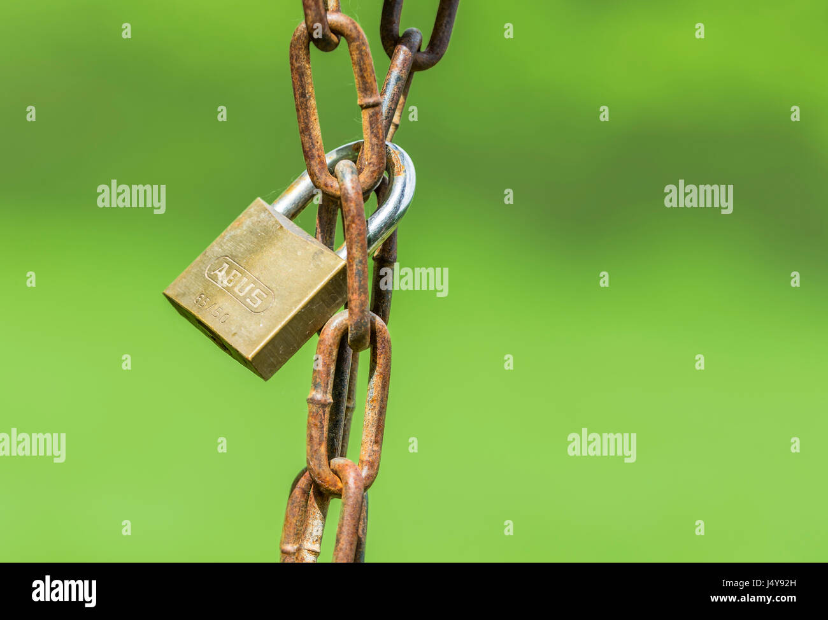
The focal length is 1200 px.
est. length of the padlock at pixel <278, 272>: 7.0 centimeters
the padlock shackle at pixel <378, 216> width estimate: 3.7 centimeters
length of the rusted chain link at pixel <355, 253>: 4.5 centimeters
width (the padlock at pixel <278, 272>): 3.5 centimeters
